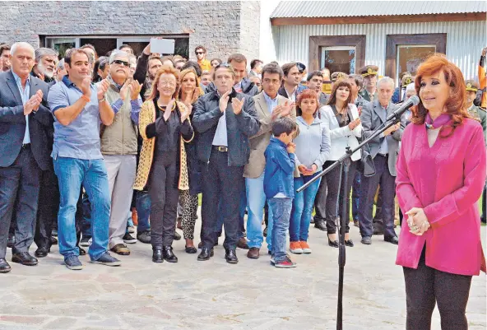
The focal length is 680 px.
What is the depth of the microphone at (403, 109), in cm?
393.8
